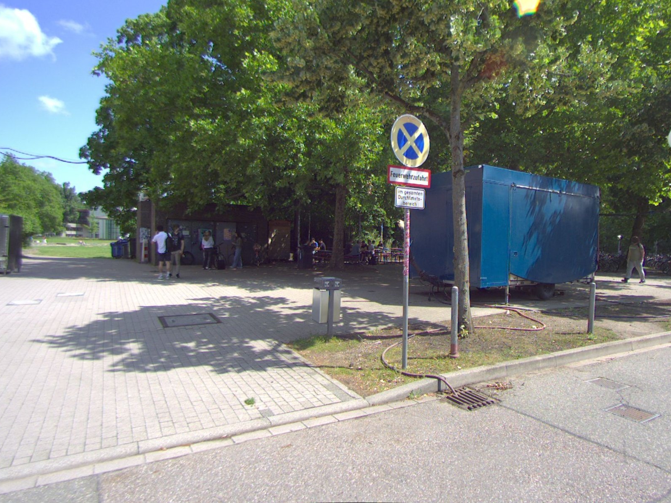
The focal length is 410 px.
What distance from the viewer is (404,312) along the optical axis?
8.08m

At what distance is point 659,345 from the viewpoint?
6.33 meters

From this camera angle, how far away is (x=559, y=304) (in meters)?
9.10

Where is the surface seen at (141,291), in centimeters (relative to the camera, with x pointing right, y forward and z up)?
(-450, 989, -89)

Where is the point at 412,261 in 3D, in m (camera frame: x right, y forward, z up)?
(1.79, 9.50, -0.23)

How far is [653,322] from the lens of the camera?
759 centimetres

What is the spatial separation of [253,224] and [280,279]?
441 inches

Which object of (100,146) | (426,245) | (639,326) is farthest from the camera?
(100,146)

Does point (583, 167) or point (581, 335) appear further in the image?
point (583, 167)

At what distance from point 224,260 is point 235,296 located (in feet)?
42.7

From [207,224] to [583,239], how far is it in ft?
57.6

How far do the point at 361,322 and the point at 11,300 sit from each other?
6990mm

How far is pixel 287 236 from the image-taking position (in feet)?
80.9

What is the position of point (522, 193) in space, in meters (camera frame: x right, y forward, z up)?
(4.37, 9.42, 1.30)

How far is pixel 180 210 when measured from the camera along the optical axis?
70.1 ft

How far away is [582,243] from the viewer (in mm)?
10678

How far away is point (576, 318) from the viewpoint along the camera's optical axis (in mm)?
7520

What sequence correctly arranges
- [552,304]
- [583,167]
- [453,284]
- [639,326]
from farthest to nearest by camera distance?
1. [583,167]
2. [552,304]
3. [639,326]
4. [453,284]

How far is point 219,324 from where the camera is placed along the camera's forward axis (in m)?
6.90

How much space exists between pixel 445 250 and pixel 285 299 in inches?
152

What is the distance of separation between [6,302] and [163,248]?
17.5 feet

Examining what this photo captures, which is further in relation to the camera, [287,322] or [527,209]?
[527,209]

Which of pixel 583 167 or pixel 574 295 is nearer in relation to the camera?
pixel 574 295
